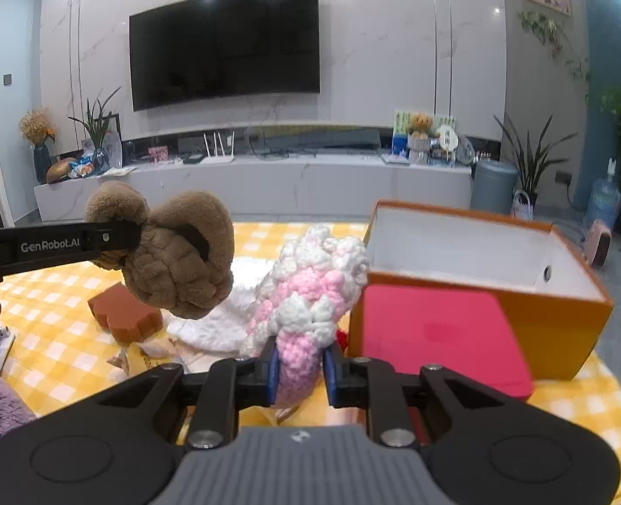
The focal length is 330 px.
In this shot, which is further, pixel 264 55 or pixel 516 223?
pixel 264 55

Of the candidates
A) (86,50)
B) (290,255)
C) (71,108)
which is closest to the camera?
(290,255)

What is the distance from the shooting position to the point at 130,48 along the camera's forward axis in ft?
5.177

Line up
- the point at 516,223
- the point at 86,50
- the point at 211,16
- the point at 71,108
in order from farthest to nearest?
1. the point at 71,108
2. the point at 86,50
3. the point at 211,16
4. the point at 516,223

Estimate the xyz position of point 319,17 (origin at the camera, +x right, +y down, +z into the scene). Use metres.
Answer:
(0.054, -1.309, 1.480)

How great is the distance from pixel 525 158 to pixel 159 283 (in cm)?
229.7

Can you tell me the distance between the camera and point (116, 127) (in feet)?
6.318

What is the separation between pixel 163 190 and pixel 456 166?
5.828 ft

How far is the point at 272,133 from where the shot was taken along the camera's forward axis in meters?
1.930

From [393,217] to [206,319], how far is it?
30.0 cm

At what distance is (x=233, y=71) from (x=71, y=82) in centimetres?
140.6

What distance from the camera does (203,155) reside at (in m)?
1.923

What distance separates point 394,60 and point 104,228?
196.6 cm

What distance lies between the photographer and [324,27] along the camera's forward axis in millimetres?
1586

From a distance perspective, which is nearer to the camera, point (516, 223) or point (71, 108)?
point (516, 223)

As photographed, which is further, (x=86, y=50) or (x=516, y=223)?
(x=86, y=50)

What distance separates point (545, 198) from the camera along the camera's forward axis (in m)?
1.920

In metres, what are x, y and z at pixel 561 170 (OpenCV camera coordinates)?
(1.810, -0.613, 1.798)

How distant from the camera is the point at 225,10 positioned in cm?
147.4

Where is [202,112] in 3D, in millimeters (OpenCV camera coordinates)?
(-683, -901, 1878)

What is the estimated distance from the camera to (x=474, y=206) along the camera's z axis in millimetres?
1633

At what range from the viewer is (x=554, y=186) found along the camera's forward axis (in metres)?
1.869

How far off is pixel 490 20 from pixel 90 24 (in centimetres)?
272.6
